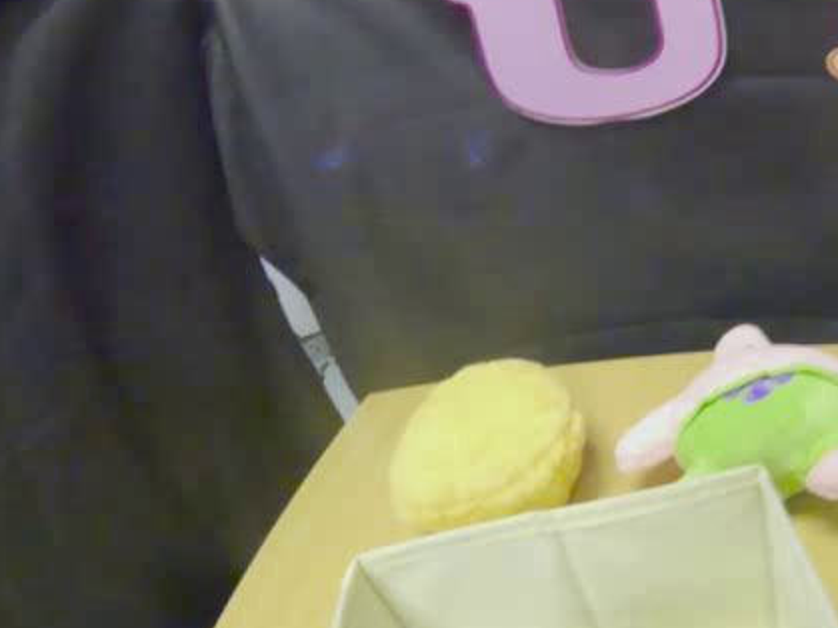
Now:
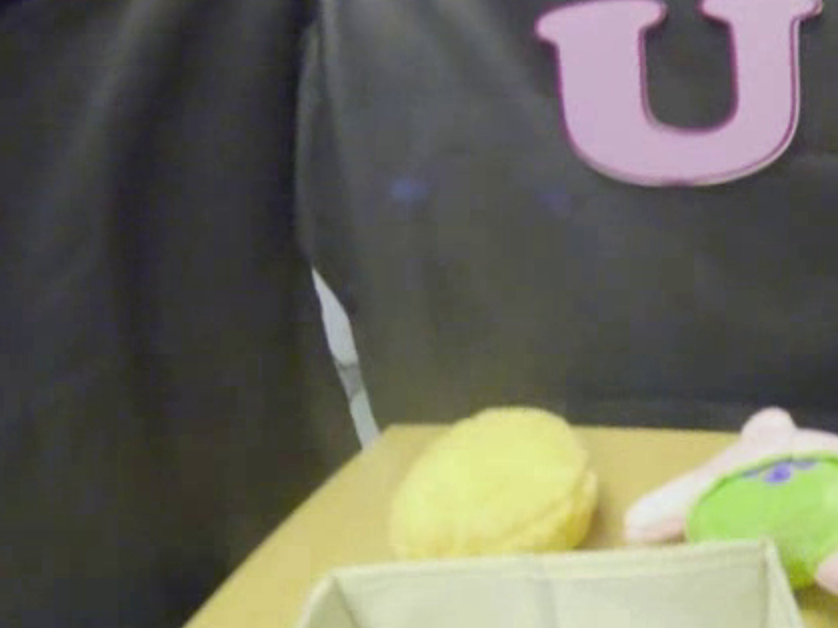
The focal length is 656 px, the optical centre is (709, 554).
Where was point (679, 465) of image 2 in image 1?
[659, 391]
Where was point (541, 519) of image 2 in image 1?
[536, 464]
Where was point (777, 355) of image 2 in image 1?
[738, 270]
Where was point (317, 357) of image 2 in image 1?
[280, 342]
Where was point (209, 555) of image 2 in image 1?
[217, 550]
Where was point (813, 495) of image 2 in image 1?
[793, 408]
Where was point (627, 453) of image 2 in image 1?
[606, 383]
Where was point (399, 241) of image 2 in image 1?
[342, 214]
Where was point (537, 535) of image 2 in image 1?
[534, 480]
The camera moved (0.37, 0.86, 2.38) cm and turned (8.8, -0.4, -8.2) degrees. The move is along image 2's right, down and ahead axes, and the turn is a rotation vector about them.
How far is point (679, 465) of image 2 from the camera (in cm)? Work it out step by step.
Match in image 1: (659, 391)
Lens distortion: too large to triangulate
Depth by eye ≈ 66.9 cm
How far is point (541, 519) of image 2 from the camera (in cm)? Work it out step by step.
Match in image 1: (536, 464)
Lens distortion: too large to triangulate
Depth by eye ≈ 46.8 cm
